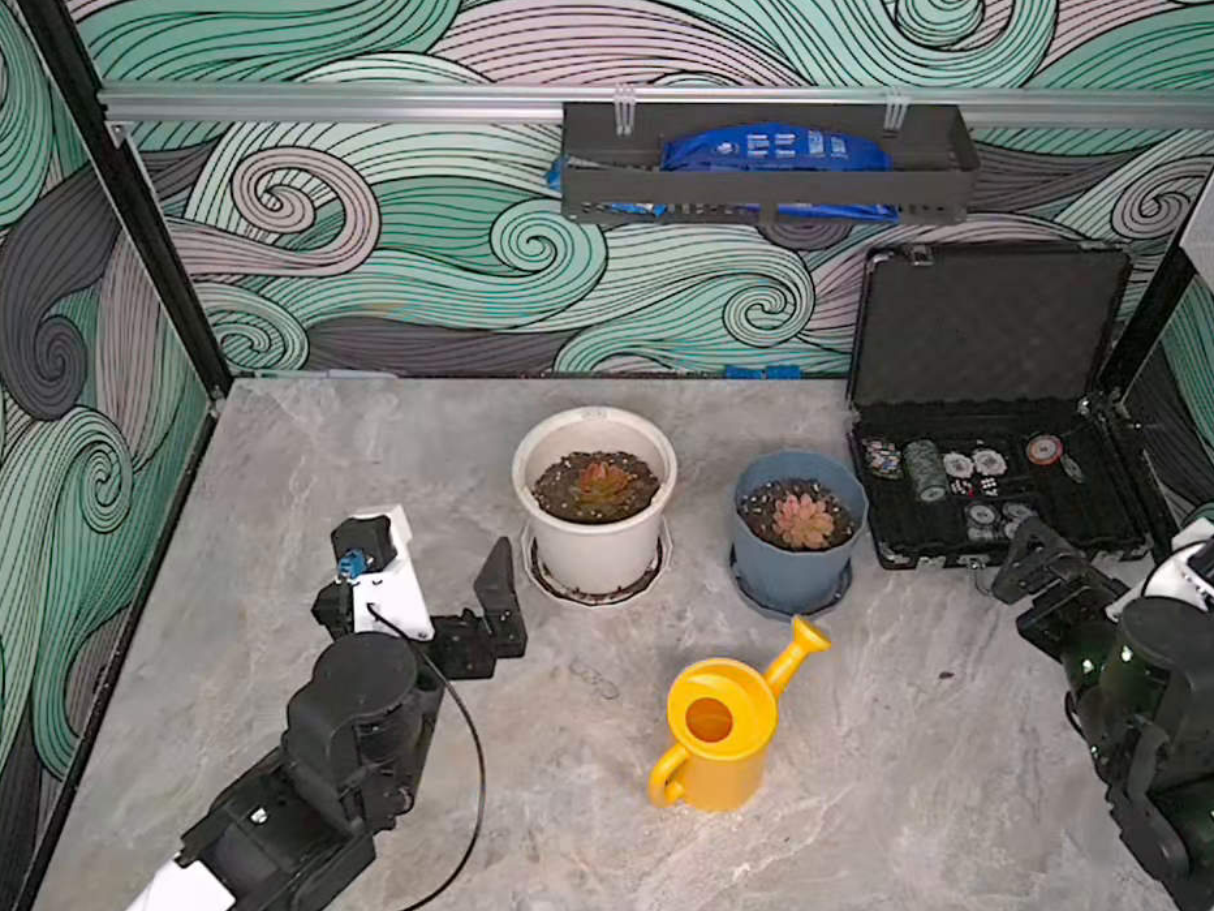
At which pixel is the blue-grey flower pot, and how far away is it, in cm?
(800, 583), 96.8 cm
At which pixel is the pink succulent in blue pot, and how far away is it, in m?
(801, 521), 0.958 m
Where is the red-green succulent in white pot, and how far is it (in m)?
(585, 486), 0.979 m
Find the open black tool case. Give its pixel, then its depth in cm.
(978, 370), 112.3 cm
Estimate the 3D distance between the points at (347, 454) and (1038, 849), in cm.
85.6
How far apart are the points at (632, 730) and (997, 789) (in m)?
0.348
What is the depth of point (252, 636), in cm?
99.4
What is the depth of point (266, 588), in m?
1.029
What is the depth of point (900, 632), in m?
1.003
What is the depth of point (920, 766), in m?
0.908
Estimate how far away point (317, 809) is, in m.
0.572
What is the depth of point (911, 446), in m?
1.118
